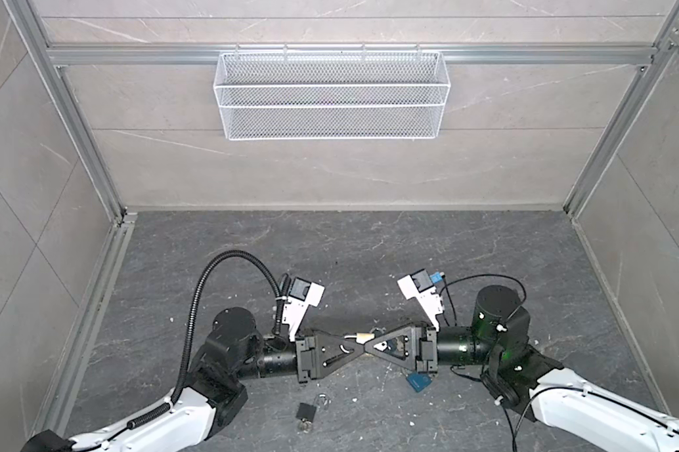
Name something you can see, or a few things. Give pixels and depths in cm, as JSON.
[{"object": "teal blue padlock", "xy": [417, 382], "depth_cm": 91.9}, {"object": "white wire mesh basket", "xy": [252, 104], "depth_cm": 95.6}, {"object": "black padlock", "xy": [306, 412], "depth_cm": 89.1}]
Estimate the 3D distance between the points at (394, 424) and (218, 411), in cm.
38.9
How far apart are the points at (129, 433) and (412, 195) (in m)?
0.921
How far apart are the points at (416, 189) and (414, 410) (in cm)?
56.9
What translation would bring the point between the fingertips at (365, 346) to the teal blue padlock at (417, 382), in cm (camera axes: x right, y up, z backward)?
11.8, -10.8, -19.9
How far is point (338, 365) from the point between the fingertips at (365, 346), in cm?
5.1
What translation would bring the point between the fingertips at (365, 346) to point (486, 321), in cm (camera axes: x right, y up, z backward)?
15.3, 5.0, 8.7
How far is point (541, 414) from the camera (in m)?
0.600
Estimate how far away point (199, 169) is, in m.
1.158
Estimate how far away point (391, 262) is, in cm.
113.0
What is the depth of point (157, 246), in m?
1.159
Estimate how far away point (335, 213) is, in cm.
123.1
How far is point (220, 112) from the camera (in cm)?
90.7
